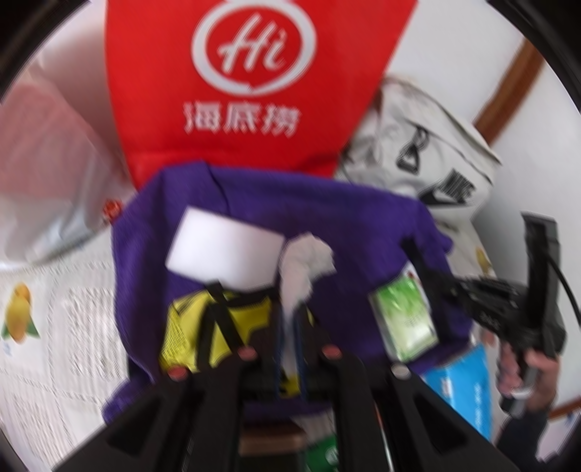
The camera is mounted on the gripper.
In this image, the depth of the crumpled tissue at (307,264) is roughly 12 cm.
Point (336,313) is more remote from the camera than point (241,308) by 5 cm.
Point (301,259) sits 12 cm from the camera.
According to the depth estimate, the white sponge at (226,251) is 15 cm from the camera.
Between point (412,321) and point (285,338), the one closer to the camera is point (285,338).
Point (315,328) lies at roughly 9 cm from the camera.
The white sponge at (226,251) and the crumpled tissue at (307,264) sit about 7 cm from each other.
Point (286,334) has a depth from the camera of 11 cm.
